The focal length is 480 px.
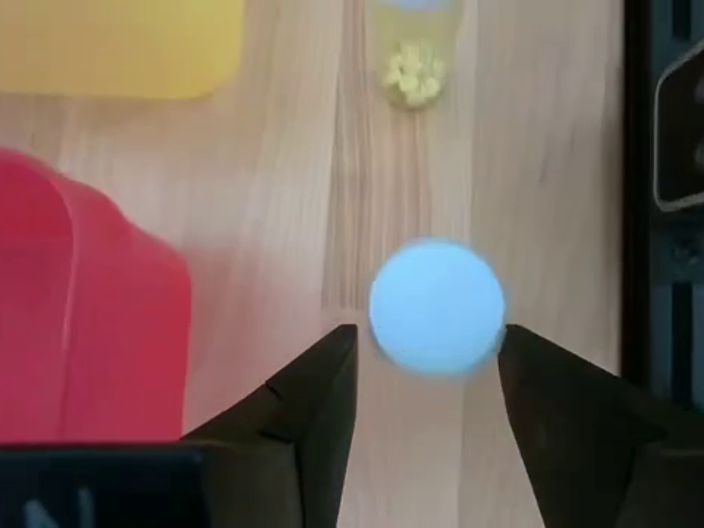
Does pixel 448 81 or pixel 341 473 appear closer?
pixel 341 473

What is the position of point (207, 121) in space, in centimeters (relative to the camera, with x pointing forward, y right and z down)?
(16.4, -4.8, -4.8)

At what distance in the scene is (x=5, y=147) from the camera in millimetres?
170

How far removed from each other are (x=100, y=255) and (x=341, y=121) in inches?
3.55

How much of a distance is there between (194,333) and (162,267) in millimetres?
31

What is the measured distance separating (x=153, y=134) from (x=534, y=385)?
14.6 cm

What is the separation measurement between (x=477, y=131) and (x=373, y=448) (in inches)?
4.26

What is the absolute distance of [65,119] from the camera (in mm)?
169

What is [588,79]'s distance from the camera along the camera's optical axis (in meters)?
0.15

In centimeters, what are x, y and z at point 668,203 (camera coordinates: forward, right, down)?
(13.0, 9.1, -1.8)

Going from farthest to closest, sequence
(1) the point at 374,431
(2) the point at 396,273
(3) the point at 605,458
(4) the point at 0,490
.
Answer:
(1) the point at 374,431, (2) the point at 396,273, (3) the point at 605,458, (4) the point at 0,490

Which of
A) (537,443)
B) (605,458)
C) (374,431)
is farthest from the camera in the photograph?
(374,431)

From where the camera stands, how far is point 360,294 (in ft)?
0.50

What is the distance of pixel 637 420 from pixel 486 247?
3.80 inches

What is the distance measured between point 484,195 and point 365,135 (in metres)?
0.04

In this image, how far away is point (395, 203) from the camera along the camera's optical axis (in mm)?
156

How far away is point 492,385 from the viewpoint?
147 mm

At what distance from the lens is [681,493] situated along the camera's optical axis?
4.5 cm

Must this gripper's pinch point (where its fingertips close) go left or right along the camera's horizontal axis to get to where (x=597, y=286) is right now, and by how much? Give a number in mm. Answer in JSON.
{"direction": "right", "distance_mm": 62}

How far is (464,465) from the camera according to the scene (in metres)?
0.15

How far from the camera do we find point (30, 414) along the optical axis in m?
0.16

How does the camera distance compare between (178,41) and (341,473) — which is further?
(178,41)

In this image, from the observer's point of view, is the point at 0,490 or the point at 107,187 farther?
the point at 107,187

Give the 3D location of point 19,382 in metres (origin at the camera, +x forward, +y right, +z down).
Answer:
(0.160, -0.108, 0.039)

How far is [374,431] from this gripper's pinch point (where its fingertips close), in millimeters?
53

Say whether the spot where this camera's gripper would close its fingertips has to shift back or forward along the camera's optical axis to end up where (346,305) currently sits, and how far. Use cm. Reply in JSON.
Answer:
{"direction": "forward", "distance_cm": 4.5}

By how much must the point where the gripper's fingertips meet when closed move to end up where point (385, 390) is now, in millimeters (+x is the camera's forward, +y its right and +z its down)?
(41, -7, 20)
